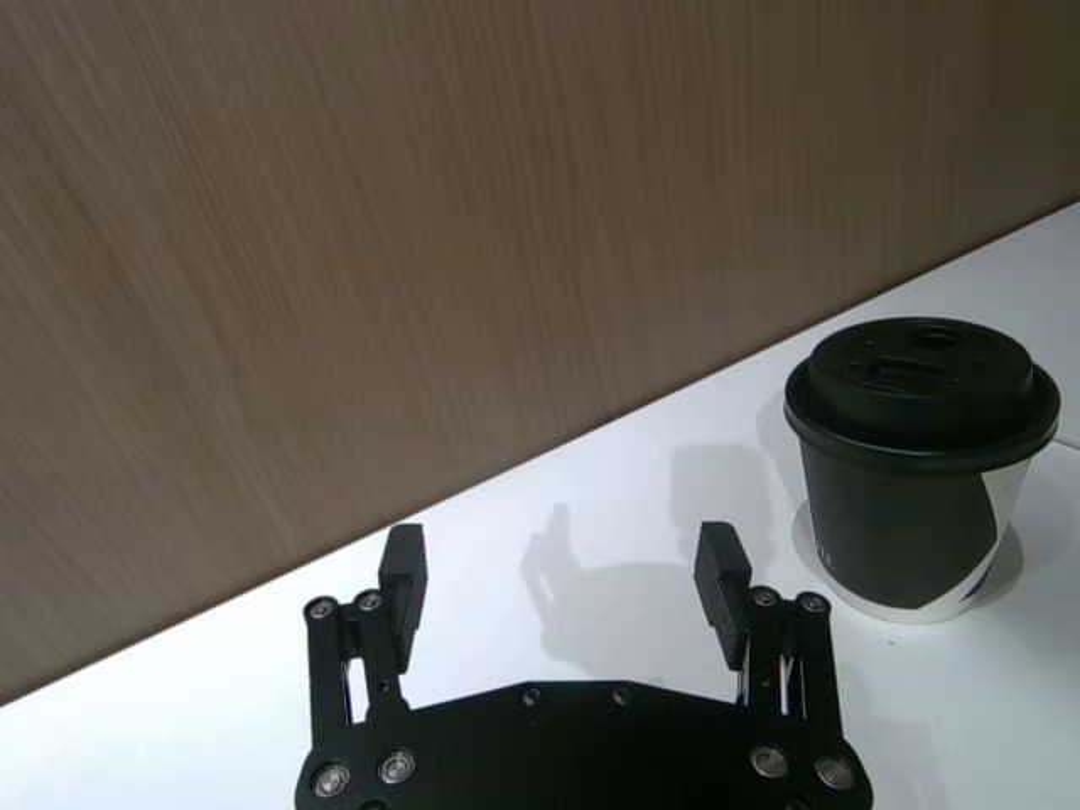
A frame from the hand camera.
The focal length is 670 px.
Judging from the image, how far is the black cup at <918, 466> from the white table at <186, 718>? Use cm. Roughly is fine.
Approx. 33 cm.
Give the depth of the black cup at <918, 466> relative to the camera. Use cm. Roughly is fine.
Approx. 22 cm.
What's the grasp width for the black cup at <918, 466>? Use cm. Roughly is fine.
Approx. 9 cm.
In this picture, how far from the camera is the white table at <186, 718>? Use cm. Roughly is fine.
Approx. 31 cm.
